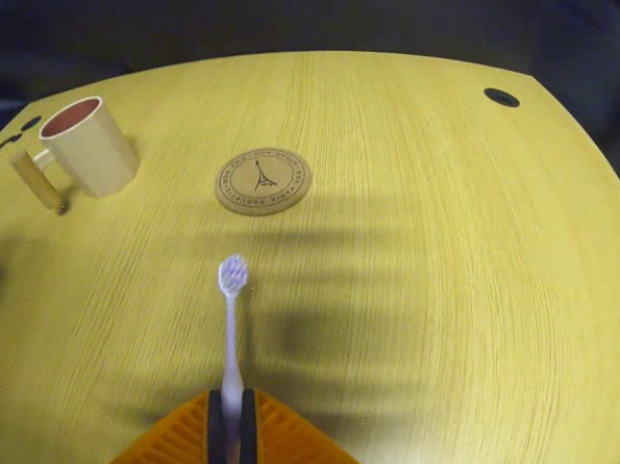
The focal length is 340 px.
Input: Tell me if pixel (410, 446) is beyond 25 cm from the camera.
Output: no
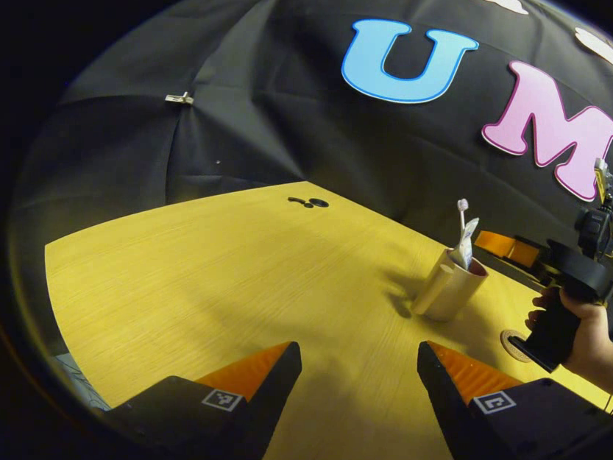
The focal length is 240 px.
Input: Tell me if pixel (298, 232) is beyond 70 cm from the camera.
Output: no
